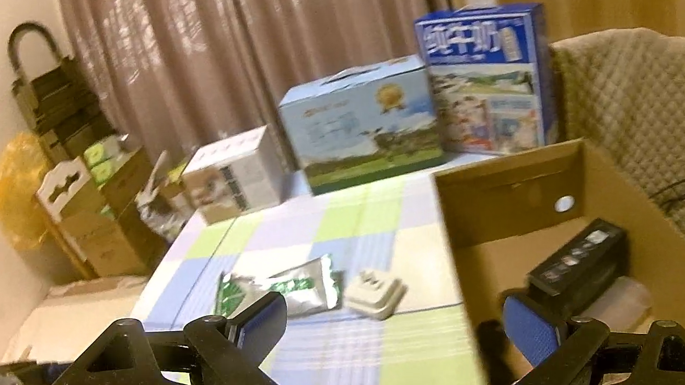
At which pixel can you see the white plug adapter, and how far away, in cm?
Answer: 375,294, 48.2 cm
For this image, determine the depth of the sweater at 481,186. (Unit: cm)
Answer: no sweater in view
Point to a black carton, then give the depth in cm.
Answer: 579,261, 36.5 cm
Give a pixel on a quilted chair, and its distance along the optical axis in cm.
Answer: 631,94, 69.7 cm
